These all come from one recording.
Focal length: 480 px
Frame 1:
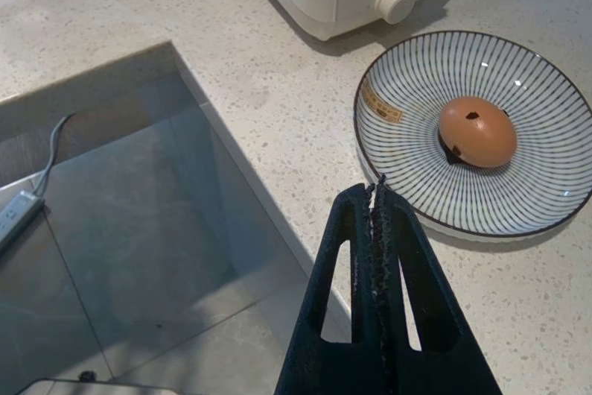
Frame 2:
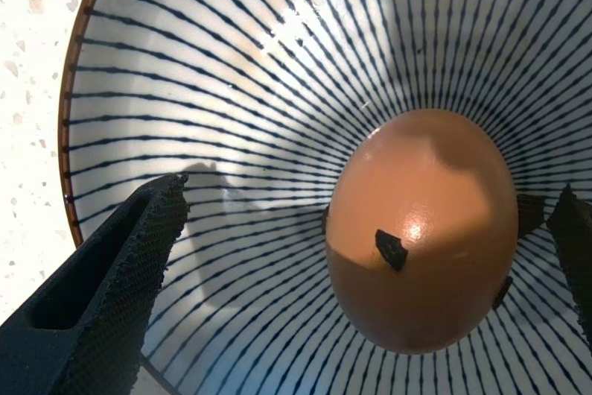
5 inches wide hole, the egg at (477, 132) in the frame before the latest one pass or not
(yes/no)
Yes.
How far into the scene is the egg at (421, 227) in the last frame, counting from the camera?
The egg at (421, 227) in the last frame sits about 3.7 inches away.
